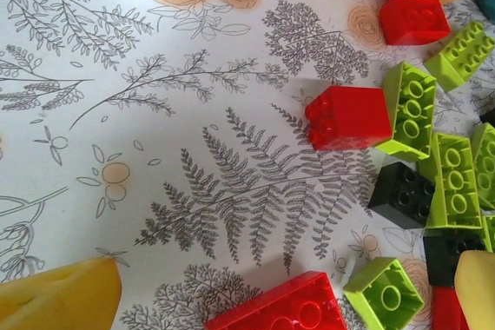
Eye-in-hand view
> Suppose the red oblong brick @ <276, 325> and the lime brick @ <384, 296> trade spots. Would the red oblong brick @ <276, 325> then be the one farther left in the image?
no
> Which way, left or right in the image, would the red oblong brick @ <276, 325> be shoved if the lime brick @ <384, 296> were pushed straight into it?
left
